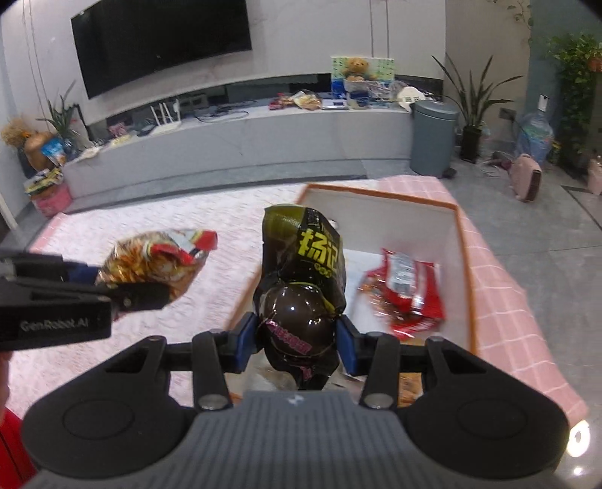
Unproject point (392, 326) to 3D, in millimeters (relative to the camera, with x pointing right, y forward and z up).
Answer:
(117, 328, -88)

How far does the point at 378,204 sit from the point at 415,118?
1.220 m

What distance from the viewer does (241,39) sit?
1195 millimetres

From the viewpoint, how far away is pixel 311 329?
4.60 inches

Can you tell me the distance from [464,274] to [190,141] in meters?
1.616

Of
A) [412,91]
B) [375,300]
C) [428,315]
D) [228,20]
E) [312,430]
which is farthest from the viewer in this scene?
[412,91]

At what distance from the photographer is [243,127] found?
4.696 ft

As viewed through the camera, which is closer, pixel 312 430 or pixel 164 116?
pixel 312 430

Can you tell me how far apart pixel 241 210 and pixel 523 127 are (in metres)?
2.109

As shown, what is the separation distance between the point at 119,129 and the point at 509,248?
244.2 cm

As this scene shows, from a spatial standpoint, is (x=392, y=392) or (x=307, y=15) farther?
(x=307, y=15)

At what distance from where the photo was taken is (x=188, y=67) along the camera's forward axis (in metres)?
1.355

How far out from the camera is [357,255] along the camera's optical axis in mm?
429

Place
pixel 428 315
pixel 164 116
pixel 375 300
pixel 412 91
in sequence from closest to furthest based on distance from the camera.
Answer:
pixel 428 315
pixel 375 300
pixel 412 91
pixel 164 116

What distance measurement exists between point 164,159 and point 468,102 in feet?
6.427

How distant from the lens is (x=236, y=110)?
154.8 cm

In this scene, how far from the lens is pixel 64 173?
152.6 cm

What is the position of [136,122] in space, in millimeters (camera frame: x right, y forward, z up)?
(-1141, 1586, 936)

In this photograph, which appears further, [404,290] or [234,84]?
[234,84]

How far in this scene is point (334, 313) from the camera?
0.406ft

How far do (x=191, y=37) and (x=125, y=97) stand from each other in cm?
66.0

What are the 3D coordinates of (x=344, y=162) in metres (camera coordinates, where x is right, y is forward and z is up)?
(0.263, 1.551, 0.533)

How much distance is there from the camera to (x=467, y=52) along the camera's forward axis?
1.201 meters
